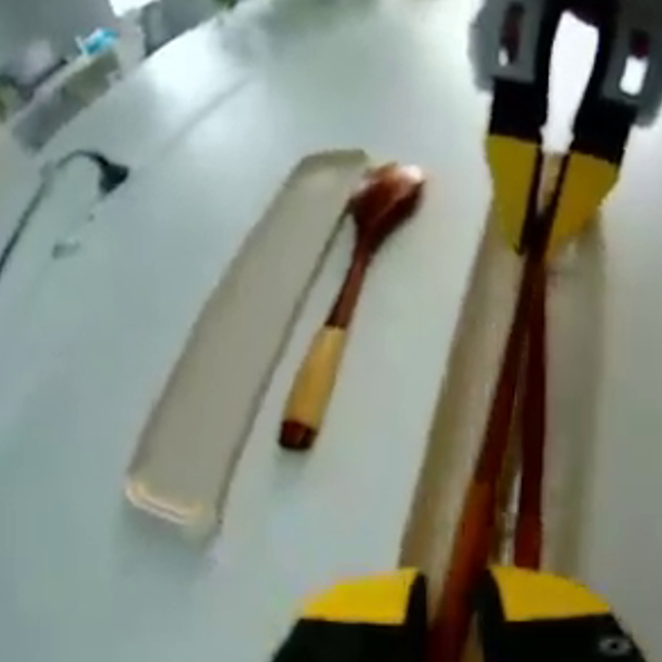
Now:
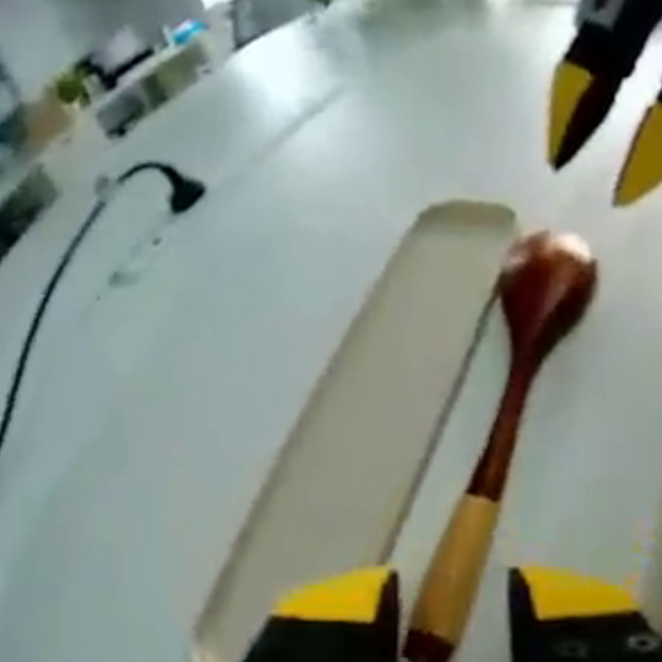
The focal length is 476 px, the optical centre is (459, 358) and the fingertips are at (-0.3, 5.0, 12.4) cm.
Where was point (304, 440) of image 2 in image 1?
[205, 333]
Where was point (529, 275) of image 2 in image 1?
[375, 195]
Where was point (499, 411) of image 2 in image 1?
[347, 276]
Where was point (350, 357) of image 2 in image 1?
[242, 266]
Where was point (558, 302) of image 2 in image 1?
[392, 207]
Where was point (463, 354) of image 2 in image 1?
[318, 256]
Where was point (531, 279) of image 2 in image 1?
[376, 197]
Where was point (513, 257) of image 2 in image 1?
[362, 183]
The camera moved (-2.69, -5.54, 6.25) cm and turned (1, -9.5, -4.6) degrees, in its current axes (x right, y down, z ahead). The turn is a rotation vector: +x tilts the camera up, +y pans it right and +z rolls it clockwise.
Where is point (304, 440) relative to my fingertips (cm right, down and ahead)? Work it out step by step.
Match in image 1: (205, 333)
Lens distortion: too large to triangulate
Depth by eye: about 17.7 cm
Right of the camera: about -6.0 cm
Down from the camera: about 3.2 cm
From the fingertips = (right, down, depth) - fingertips = (-6.0, 3.2, 17.7) - (-0.3, 5.0, 12.4) = (-5.7, -1.8, 5.3) cm
Between the fingers? no
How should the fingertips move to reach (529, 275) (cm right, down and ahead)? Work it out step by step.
Match in image 1: (375, 195)
Lens distortion: too large to triangulate
Depth by eye: about 19.0 cm
Right of the camera = (x - centre x) * depth / focal length = (529 - 459) * 19.0 / 476 = 2.8 cm
Down from the camera = (y - centre y) * depth / focal length = (275 - 358) * 19.0 / 476 = -3.3 cm
From the fingertips = (right, down, depth) - fingertips = (2.8, -3.3, 19.0) - (-0.3, 5.0, 12.4) = (3.1, -8.3, 6.6) cm
Between the fingers? no
